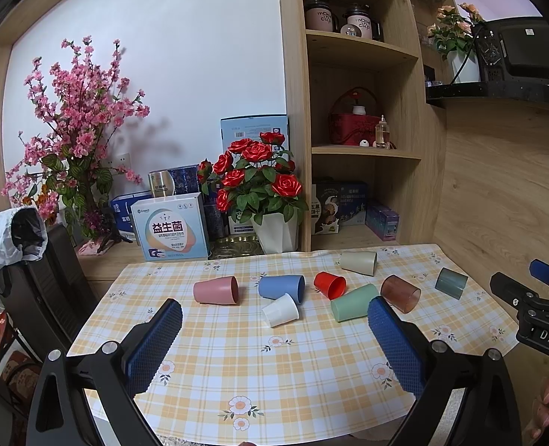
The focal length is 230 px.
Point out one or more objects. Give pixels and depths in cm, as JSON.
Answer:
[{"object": "white cup", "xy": [281, 310], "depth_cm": 46.3}, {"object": "green cup", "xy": [352, 303], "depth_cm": 46.1}, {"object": "pink cup", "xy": [216, 290], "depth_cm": 54.0}, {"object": "beige cup", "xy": [358, 262], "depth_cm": 63.0}, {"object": "red cup", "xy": [329, 284], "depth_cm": 53.0}, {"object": "checked tablecloth", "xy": [275, 373], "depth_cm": 36.1}]

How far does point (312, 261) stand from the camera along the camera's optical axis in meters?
0.721

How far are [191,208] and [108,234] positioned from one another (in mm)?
572

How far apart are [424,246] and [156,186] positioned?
42.49 inches

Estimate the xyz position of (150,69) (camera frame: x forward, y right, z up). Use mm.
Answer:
(782, -578, 729)

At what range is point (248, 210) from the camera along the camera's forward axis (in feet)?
2.303

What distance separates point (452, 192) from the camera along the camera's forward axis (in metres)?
0.650

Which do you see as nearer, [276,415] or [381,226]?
[276,415]

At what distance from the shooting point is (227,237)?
98.2 centimetres

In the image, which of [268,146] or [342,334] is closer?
[342,334]

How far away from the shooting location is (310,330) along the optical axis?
0.462m

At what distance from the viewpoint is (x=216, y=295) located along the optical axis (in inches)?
21.32

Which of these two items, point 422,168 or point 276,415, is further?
point 422,168

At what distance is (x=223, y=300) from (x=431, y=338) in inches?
20.19

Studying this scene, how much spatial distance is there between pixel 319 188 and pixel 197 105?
0.642m

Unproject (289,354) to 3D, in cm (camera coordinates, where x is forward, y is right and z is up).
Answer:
(40.3, 2.9, -26.0)

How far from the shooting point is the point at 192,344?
42.4 cm

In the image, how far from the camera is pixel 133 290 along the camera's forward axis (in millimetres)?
598
